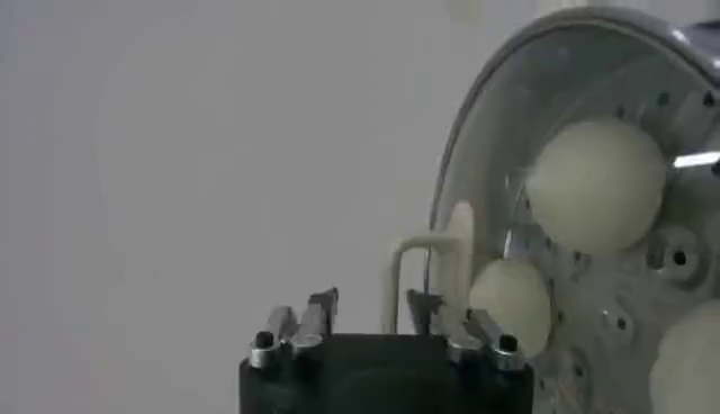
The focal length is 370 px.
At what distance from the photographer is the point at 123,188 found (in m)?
0.523

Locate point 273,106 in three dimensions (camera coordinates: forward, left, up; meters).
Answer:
(0.510, 0.120, 0.145)

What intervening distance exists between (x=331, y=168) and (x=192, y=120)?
0.661 feet

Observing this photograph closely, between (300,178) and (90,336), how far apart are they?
0.371 metres

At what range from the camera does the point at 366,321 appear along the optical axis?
517 mm

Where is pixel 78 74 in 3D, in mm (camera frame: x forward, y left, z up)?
(527, 405, 196)

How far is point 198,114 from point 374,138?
244 millimetres

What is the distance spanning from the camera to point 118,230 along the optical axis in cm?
52.2

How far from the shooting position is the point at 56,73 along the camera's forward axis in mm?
527

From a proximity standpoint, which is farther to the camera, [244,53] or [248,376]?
[244,53]

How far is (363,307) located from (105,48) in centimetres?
52.2

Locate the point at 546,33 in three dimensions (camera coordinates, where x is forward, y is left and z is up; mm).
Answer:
(199, -100, 97)

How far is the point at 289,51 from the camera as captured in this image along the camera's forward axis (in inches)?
20.08

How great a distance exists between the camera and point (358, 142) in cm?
51.8

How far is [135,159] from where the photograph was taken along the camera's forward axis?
0.524 meters

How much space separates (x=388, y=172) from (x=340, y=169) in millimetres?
68

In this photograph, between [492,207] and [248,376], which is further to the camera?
[492,207]

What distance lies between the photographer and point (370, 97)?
518 mm

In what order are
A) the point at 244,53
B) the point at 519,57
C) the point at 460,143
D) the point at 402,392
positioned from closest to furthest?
the point at 402,392 < the point at 519,57 < the point at 460,143 < the point at 244,53

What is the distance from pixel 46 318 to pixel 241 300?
27.8 cm

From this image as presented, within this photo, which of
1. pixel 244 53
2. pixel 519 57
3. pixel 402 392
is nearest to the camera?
pixel 402 392

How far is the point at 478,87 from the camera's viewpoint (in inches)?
10.36

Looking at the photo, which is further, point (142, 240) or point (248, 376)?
point (142, 240)
